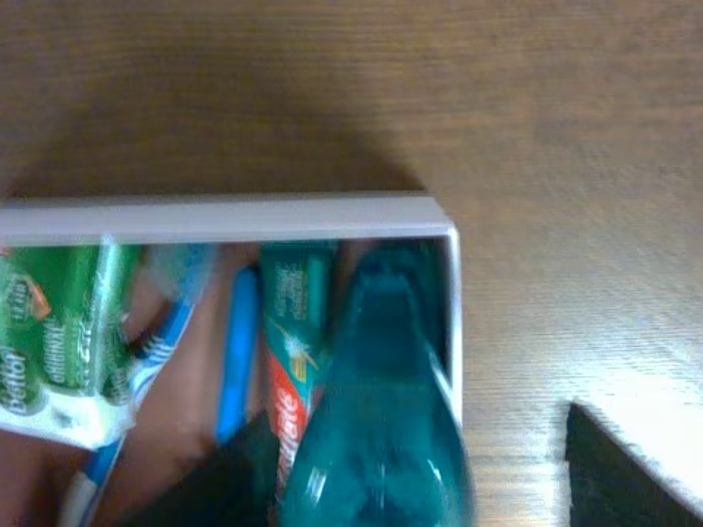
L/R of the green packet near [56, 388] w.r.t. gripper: Left.
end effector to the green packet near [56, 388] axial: 0.07 m.
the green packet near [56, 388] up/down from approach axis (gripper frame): 0.05 m down.
